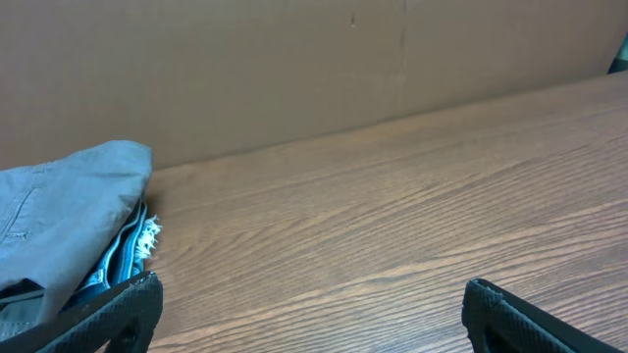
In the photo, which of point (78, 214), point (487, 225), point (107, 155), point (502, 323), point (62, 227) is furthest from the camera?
point (107, 155)

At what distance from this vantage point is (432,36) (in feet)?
1.982

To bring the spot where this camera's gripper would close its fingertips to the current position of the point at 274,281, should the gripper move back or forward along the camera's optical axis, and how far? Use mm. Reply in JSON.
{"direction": "forward", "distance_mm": 228}

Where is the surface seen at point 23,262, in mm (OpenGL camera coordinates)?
(-230, -67, -248)

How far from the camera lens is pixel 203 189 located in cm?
50.9

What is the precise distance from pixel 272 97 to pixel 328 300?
394 mm

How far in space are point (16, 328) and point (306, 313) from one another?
218mm

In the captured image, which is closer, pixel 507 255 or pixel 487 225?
pixel 507 255

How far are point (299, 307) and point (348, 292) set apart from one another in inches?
1.89

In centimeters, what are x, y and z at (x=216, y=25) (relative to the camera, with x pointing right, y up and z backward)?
(-15.4, 23.8, -49.4)

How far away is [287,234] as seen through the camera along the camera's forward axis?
1.269 feet

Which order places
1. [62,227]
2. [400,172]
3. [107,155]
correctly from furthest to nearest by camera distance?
[400,172] > [107,155] > [62,227]

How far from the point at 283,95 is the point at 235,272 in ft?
1.145

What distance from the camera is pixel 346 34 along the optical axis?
0.555 meters

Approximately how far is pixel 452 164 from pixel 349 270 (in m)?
0.263

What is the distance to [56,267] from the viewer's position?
243mm

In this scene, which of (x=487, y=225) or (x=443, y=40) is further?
(x=443, y=40)

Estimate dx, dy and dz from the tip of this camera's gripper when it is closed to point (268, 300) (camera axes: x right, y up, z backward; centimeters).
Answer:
(-4.4, -8.4, -20.9)

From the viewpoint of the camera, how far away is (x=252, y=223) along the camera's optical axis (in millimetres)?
415

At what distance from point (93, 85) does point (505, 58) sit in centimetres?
79.0

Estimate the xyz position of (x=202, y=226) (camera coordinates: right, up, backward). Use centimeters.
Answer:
(-14.9, -6.6, -42.1)

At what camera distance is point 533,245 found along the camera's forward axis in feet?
1.068

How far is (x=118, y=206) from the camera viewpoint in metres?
0.336

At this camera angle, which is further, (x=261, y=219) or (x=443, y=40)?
(x=443, y=40)

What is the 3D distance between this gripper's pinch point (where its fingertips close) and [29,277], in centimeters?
24.3

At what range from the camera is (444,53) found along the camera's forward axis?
63.1cm

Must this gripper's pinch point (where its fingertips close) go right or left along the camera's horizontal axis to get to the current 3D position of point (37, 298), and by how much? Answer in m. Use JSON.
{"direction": "left", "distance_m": 0.202}
